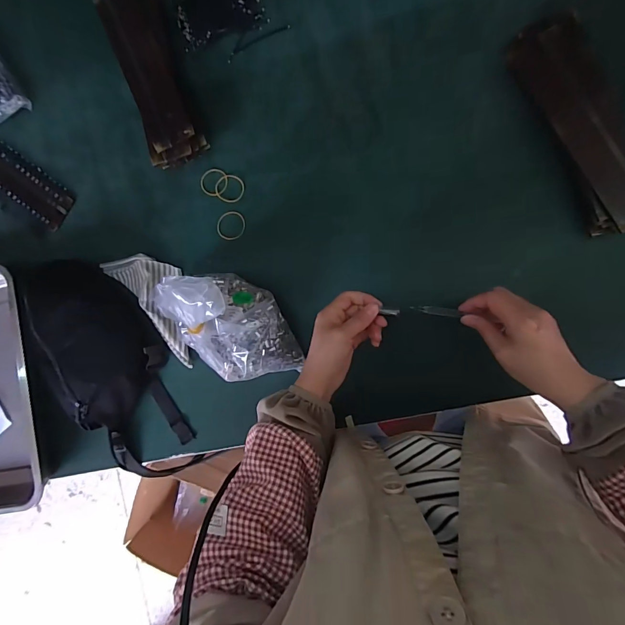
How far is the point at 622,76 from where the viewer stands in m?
0.490

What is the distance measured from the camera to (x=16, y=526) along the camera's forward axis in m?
1.444

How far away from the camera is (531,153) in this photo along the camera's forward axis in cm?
47.4

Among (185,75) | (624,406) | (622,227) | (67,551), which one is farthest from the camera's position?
(67,551)

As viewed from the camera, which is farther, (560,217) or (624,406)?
(560,217)

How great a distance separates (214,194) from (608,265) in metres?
0.555

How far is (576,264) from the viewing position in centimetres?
49.2

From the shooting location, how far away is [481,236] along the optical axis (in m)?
0.499

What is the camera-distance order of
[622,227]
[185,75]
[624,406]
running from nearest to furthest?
[624,406]
[622,227]
[185,75]

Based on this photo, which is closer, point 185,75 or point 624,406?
point 624,406

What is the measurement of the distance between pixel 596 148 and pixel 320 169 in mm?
344

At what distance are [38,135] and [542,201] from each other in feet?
2.589

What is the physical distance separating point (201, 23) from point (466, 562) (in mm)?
739

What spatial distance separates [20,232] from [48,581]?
1.586 m

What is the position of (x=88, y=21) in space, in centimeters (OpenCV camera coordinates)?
(-36.6, -47.7, 57.0)

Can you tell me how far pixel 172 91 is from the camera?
1.700 feet

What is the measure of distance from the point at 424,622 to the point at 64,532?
1749 millimetres

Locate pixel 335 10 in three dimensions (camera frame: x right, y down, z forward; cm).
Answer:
(3.3, -44.3, 52.1)

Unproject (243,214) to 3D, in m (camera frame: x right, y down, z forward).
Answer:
(-0.109, -0.155, 0.568)

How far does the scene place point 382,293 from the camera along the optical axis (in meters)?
0.534

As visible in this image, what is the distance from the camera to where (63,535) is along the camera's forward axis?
145.5 centimetres

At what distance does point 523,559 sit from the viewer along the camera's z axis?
23.1cm

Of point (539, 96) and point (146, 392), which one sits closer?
point (539, 96)
